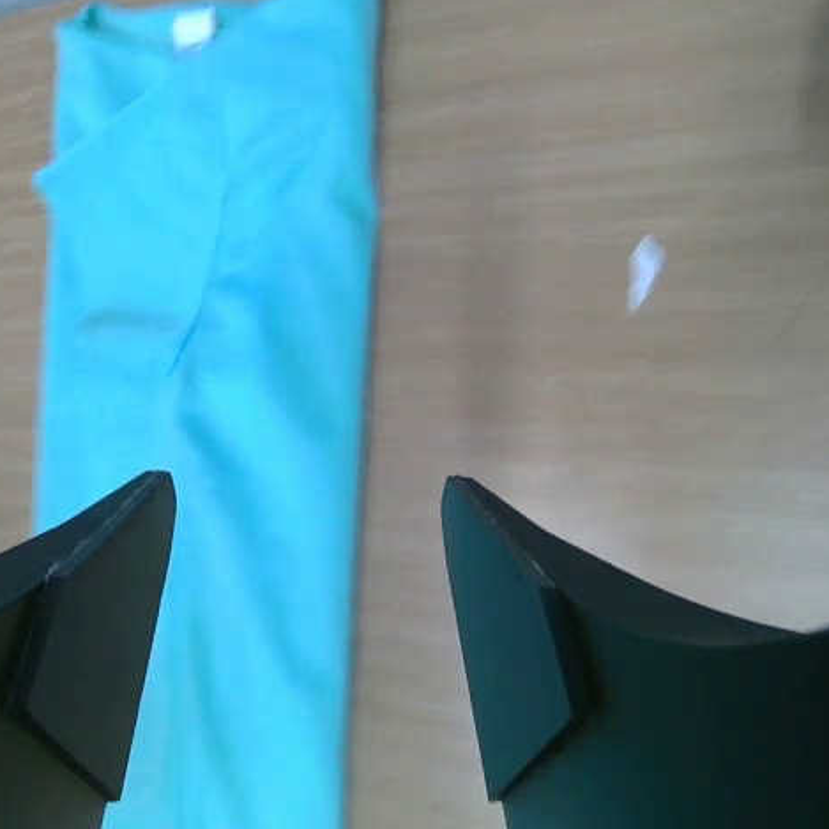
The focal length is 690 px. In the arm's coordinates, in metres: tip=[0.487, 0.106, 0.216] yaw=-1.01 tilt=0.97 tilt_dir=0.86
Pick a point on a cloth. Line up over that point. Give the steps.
Cloth: pixel (211, 193)
Spot straight below the gripper: (478, 456)
Offset right in the image ≈ -0.142 m
Offset up in the image ≈ 0.141 m
Image right, in the arm's axes = (cos(yaw), sin(yaw)) = (cos(-1.01), sin(-1.01)) = (0.532, -0.847)
Image up, in the arm's axes = (-sin(yaw), cos(yaw)) = (0.847, 0.532)
Move = offset right · image right + offset up · image up = -0.142 · (0.532, -0.847) + 0.141 · (0.847, 0.532) = (0.044, 0.195) m
Target = tip + move = (0.487, 0.106) + (0.044, 0.195) = (0.531, 0.301) m
Distance to move = √(0.044² + 0.195²) = 0.200 m
Lined up already (within 0.02 m)? 0.200 ≥ 0.02, so no
